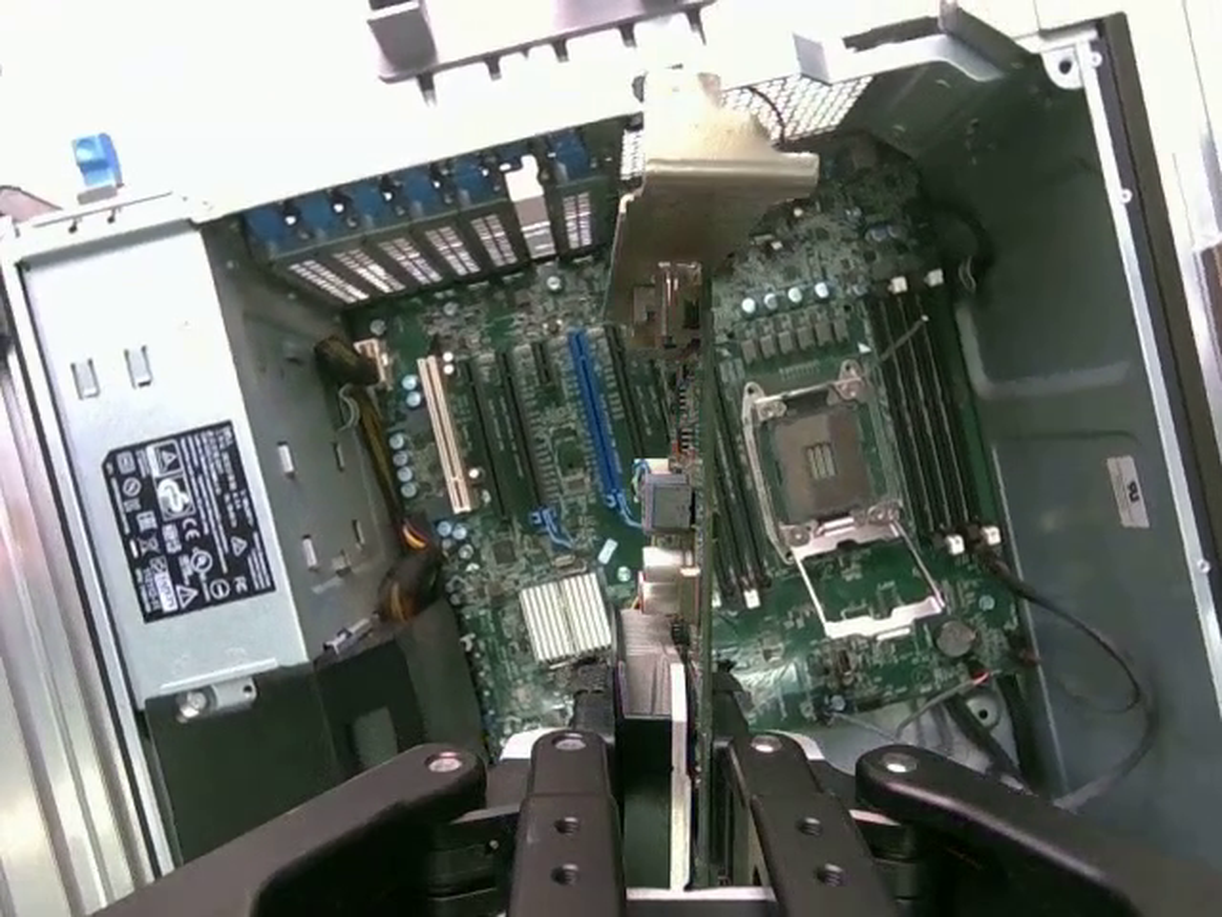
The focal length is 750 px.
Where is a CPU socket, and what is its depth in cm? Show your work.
Location: (821, 463)
Endpoints: (798, 388), (876, 634)
Apparent span = √((876 - 798)² + (634 - 388)²) = 258 px
Physical span ≈ 13.6 cm
Depth = focal length · physical span / apparent span = 750 · 13.6 / 258 = 39.5 cm
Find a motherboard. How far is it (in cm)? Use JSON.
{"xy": [527, 421], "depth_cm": 41.5}
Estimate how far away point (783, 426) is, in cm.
41.5
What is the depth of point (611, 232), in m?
0.396
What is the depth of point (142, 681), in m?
0.271
